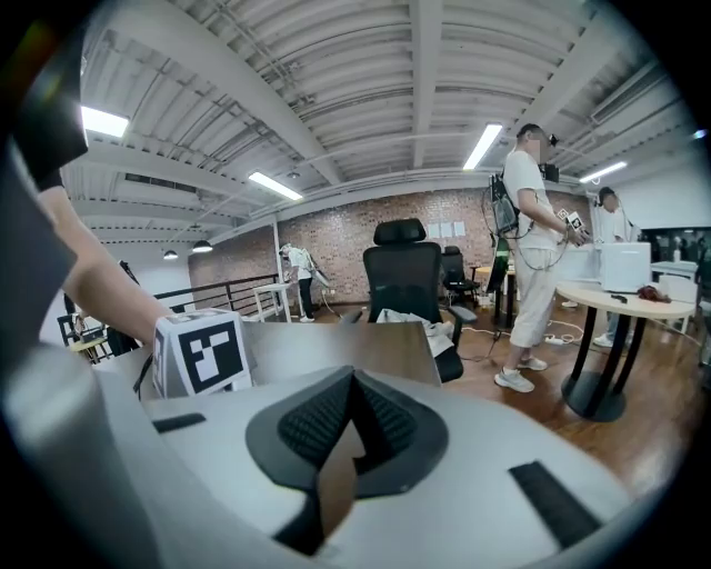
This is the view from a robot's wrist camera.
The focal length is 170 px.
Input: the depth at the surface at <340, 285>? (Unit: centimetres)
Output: 388 centimeters
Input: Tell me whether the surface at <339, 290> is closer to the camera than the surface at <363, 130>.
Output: no
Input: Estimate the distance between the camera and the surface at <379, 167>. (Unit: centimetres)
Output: 311 centimeters
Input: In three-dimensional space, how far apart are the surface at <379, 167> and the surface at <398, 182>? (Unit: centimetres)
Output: 52 centimeters
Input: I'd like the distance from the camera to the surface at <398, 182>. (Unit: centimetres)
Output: 319 centimeters
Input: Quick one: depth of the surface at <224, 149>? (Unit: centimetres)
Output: 172 centimeters
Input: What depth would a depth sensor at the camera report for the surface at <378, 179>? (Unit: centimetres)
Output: 296 centimeters
